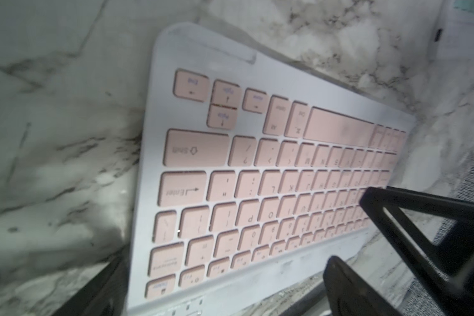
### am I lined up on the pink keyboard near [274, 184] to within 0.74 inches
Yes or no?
No.

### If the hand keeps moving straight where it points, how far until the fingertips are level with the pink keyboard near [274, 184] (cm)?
4.3 centimetres.

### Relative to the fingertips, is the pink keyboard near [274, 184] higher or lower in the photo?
Higher.

